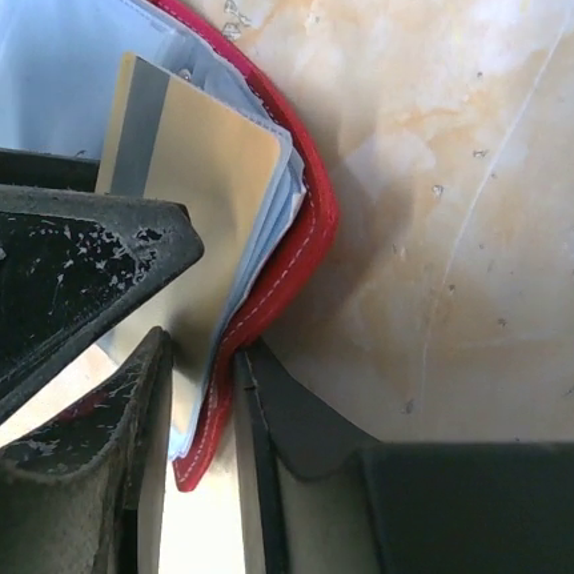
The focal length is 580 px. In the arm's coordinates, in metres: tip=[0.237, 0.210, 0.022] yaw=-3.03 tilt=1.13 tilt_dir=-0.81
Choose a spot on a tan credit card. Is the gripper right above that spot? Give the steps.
Tan credit card: at (191, 155)
Spot straight below the gripper: (206, 337)
Gap right in the image ≈ 0.009 m (measured in the arm's xy plane; from this camera angle, the point appears left of the landing spot)
Gap up in the image ≈ 0.044 m
Image right, in the arm's axes = (cos(yaw), sin(yaw)) = (cos(-3.03), sin(-3.03)) = (-0.994, -0.111)
Image up, in the arm's axes = (-sin(yaw), cos(yaw)) = (0.111, -0.994)
Move = gap right × image right + gap up × image up = 0.009 × (-0.994, -0.111) + 0.044 × (0.111, -0.994) = (-0.004, -0.045) m
Goal = tip + move = (0.237, 0.210) + (-0.004, -0.045) = (0.233, 0.165) m
Length of the move = √((-0.004)² + (-0.045)²) = 0.045 m
Lined up (within 0.02 m)? 0.045 ≥ 0.02, so no
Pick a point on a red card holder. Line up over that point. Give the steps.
Red card holder: at (305, 244)
Spot straight below the gripper: (206, 337)
Gap right in the image ≈ 0.035 m
Gap up in the image ≈ 0.024 m
Image right, in the arm's axes = (cos(yaw), sin(yaw)) = (cos(-3.03), sin(-3.03)) = (-0.994, -0.111)
Image up, in the arm's axes = (-sin(yaw), cos(yaw)) = (0.111, -0.994)
Move = gap right × image right + gap up × image up = 0.035 × (-0.994, -0.111) + 0.024 × (0.111, -0.994) = (-0.032, -0.028) m
Goal = tip + move = (0.237, 0.210) + (-0.032, -0.028) = (0.205, 0.182) m
Length of the move = √((-0.032)² + (-0.028)²) = 0.043 m
Lined up before the move (within 0.02 m)? 0.043 ≥ 0.02, so no
